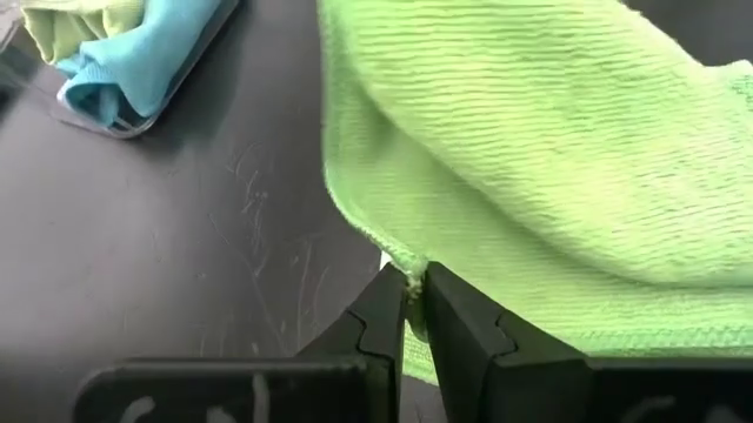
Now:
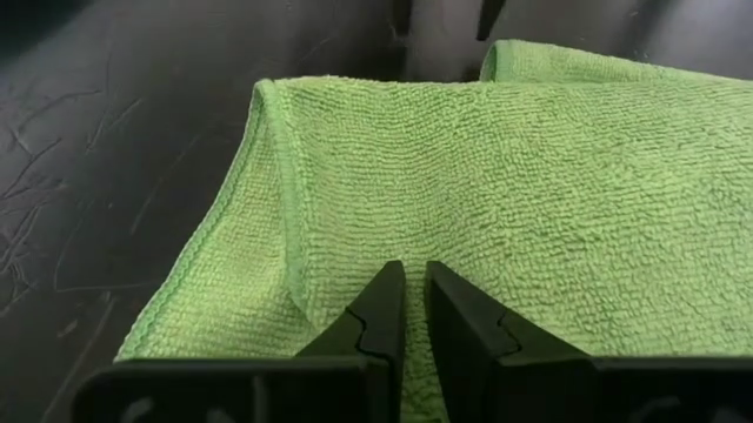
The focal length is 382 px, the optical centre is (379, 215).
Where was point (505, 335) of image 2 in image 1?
on the gripper
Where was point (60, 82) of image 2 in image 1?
[233, 143]
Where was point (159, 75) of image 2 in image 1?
[282, 123]
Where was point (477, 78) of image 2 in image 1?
hidden
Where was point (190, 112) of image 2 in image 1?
[305, 141]
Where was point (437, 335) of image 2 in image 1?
on the gripper
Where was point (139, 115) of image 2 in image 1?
[279, 151]
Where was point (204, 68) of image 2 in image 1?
[305, 111]
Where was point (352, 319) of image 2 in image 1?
on the gripper
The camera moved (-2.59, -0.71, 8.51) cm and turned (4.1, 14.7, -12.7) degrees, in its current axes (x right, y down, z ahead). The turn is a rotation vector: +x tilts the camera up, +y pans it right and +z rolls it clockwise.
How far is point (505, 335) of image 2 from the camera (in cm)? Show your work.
Match in image 1: it moves with the camera, so can't triangulate
Estimated depth ~ 6.4 cm
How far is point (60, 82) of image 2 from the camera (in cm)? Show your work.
Match in image 1: (233, 143)
Lens distortion: small
Corrected for the turn = (233, 143) rotated by (-4.1, -14.7, 12.7) degrees = (130, 117)
Shift in x = 130 - 60 = 70 px
Pixels from centre = 130 - 379 = -249 px
Depth = (focal length * move right - pixels from centre * move ahead) / shift = (382 * (-2.59) - (-249) * 8.51) / 70 = (-989.38 - (-2118.99)) / 70 = 1129.61 / 70 = 16.1 cm
